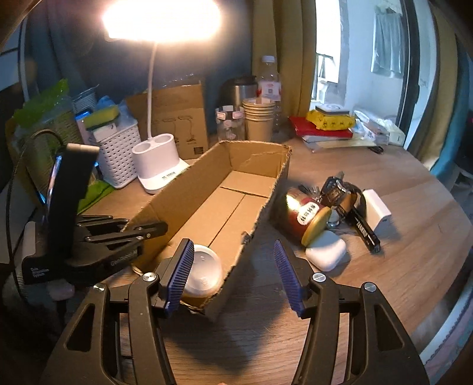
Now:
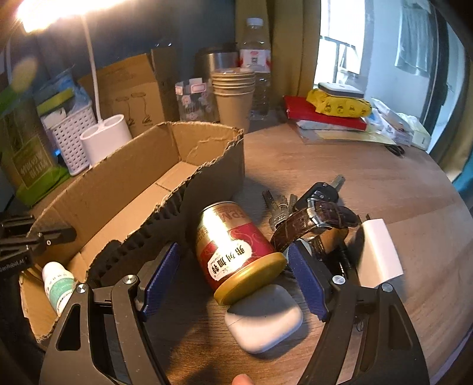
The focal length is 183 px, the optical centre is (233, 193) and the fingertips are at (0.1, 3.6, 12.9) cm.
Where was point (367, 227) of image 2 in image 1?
[366, 194]
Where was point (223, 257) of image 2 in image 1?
[306, 211]
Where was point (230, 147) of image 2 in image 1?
[287, 157]
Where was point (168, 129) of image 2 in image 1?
[226, 146]
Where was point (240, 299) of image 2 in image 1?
[312, 240]
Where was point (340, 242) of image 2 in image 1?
[352, 206]
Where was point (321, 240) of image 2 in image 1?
[342, 207]
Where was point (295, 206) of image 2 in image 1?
[322, 191]
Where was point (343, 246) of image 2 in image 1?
[354, 208]
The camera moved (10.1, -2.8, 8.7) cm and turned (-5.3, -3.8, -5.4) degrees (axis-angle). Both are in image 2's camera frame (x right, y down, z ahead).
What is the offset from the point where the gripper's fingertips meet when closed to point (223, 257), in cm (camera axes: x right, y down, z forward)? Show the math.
In image 1: (306, 211)
Lens distortion: too large to triangulate
Depth ≈ 10.5 cm
Right of the camera = (x - centre x) · depth / focal length = (223 - 233) · 10.5 / 183 = -0.6 cm
Down from the camera = (y - centre y) · depth / focal length = (257 - 193) · 10.5 / 183 = 3.7 cm
Offset = (right, down, depth) - fingertips = (-0.6, 3.7, 10.5) - (0.1, 3.6, 12.9) = (-0.7, 0.1, -2.4) cm
Between the fingers? yes
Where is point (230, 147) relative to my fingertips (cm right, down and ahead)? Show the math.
In image 1: (287, 157)
Lens distortion: small
Corrected for the turn = (287, 157) rotated by (5.3, 3.8, 5.4) degrees = (306, 144)
Shift in x = 306 - 230 = 76 px
Pixels from centre = 306 - 233 = 73 px
Depth = (focal length · move right - pixels from centre · move ahead) / shift = (183 · 10.1 - 73 · 8.7) / 76 = (1848.3 - 635.1) / 76 = 1213.2 / 76 = 16.0 cm
Right of the camera = (x - centre x) · depth / focal length = (230 - 233) · 16.0 / 183 = -0.3 cm
Down from the camera = (y - centre y) · depth / focal length = (147 - 193) · 16.0 / 183 = -4.0 cm
Offset = (right, down, depth) - fingertips = (-0.3, -4.0, 16.0) - (0.1, 3.6, 12.9) = (-0.4, -7.6, 3.1) cm
Between the fingers? no
